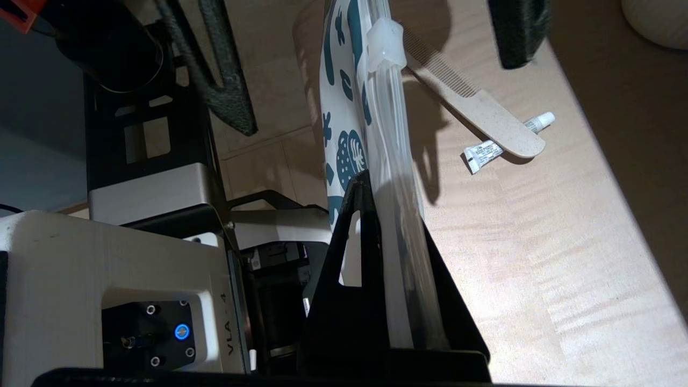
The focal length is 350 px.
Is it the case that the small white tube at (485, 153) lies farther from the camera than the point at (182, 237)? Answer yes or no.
no

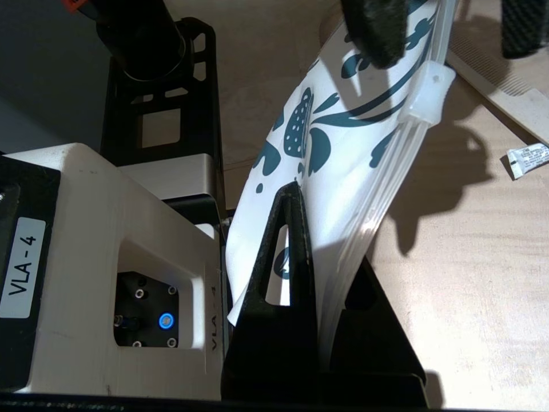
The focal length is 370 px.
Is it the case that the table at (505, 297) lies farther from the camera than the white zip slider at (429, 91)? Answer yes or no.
yes

